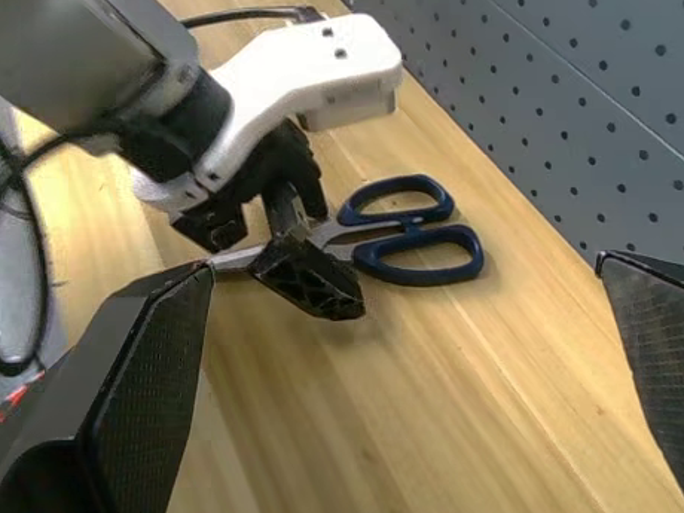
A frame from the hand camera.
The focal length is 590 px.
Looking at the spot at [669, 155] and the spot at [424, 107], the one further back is the spot at [424, 107].
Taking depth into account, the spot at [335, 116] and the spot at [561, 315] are 169 mm apart.
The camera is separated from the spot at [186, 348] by 92 mm.
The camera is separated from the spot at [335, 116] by 262 mm.
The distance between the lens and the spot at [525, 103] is 388 mm.
